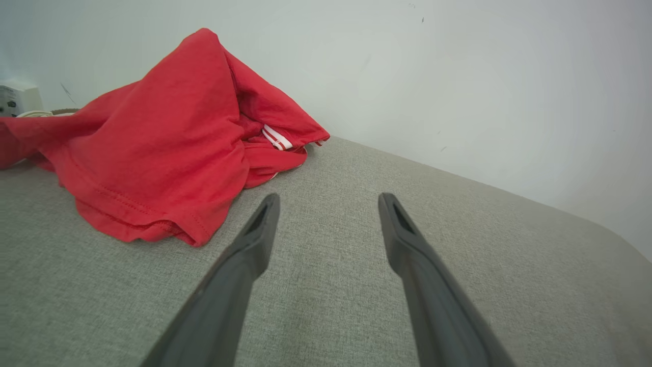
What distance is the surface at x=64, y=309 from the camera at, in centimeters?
14.2cm
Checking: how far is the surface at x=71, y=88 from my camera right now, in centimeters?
60.6cm
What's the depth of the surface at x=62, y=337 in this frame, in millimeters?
133mm
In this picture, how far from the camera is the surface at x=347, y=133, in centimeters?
60.9cm
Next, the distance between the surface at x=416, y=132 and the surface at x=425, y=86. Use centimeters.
10.6cm
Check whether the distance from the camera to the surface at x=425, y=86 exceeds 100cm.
No
